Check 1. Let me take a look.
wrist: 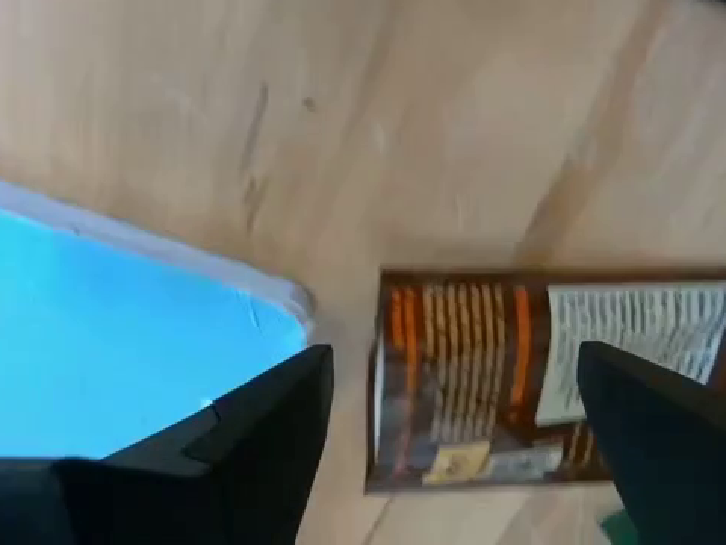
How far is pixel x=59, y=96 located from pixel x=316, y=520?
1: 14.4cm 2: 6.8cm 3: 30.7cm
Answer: 1
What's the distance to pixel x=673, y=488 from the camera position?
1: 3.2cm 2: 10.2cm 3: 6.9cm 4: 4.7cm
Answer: 3
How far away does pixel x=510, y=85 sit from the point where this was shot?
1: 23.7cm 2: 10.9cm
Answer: 2
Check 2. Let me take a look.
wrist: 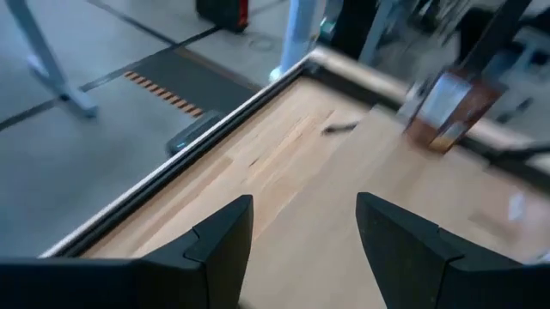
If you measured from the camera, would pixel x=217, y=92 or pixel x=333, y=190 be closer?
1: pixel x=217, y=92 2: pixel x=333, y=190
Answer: 2
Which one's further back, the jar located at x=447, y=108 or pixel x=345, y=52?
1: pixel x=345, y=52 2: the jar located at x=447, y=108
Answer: 1
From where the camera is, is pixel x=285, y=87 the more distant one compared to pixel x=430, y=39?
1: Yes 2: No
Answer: 2
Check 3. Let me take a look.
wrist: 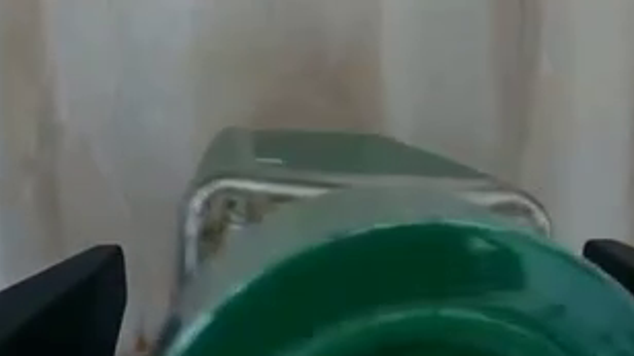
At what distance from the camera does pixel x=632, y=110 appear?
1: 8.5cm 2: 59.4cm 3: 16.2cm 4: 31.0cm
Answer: 3
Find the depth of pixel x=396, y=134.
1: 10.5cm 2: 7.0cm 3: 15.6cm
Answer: 3
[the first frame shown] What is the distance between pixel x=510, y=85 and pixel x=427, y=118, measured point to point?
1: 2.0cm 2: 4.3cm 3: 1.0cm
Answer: 1
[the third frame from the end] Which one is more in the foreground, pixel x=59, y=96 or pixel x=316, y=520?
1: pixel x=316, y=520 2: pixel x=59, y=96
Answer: 2
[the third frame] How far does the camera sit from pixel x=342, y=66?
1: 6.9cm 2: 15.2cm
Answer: 2
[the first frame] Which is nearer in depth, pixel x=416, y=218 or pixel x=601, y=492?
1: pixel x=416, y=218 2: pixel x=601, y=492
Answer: 1
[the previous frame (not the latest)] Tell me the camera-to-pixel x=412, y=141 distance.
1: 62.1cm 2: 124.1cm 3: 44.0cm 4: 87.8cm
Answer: 3
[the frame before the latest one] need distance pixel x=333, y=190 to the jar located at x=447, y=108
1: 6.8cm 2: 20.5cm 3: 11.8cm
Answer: 2
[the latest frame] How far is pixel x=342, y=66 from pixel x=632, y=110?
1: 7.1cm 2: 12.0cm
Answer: 1
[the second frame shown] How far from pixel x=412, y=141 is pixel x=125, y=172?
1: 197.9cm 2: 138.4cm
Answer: 2
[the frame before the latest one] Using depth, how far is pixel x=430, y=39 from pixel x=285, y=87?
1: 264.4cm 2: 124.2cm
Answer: 1
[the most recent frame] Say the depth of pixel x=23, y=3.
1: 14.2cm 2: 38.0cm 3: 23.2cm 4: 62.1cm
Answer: 1
